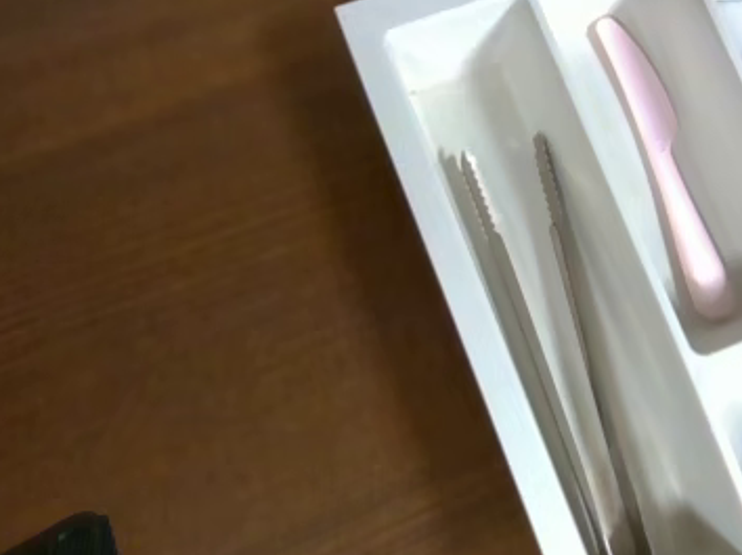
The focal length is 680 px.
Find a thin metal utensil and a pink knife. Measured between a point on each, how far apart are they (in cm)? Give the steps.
Thin metal utensil: at (606, 495), depth ≈ 34.1 cm
Pink knife: at (631, 68), depth ≈ 37.2 cm
Difference in the image plane ≈ 22.7 cm
Depth difference = 37.2 - 34.1 = 3.1 cm
Distance = √(difference in the image plane² + depth difference²) = √(22.7² + 3.1²) = 22.9 cm
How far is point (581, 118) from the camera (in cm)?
32.5
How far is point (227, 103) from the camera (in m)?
0.37
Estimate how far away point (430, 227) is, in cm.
31.3
